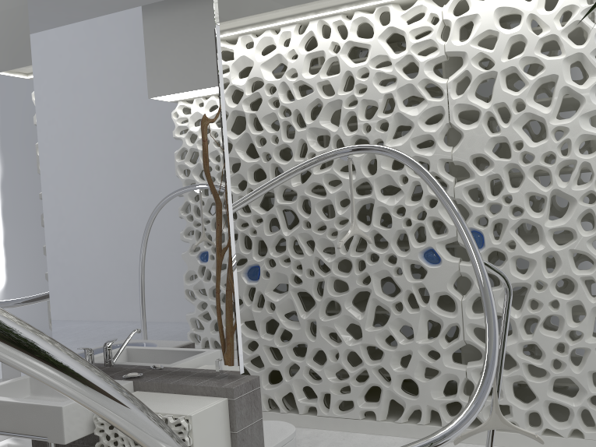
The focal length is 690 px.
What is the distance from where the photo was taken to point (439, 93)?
19.3 feet

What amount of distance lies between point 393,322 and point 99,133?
2634mm

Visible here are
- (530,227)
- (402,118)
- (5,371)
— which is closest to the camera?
(402,118)

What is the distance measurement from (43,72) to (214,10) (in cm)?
103

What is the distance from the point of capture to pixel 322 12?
5.08 meters

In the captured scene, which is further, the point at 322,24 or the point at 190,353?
the point at 322,24

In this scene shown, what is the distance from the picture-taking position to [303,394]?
542 centimetres

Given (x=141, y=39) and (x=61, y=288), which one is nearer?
(x=141, y=39)

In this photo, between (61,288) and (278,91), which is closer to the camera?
(61,288)

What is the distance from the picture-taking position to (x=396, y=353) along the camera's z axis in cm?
499

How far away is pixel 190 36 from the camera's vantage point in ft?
9.69

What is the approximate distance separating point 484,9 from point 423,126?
87 cm

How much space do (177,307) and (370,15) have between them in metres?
2.85

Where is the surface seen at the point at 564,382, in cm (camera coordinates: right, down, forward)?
(181, 108, 463)

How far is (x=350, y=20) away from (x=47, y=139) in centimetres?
253

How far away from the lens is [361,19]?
16.4ft

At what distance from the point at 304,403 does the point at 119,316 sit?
8.24 ft

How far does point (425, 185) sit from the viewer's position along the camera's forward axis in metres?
4.81

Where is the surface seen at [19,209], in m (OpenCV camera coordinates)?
(-4.04, -0.20, 10.19)

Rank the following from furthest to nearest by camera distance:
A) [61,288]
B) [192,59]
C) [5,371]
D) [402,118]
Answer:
1. [5,371]
2. [402,118]
3. [61,288]
4. [192,59]

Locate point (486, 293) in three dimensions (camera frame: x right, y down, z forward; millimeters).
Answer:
(905, 335, 3287)

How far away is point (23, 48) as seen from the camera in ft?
20.1

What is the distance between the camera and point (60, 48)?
3.33 meters
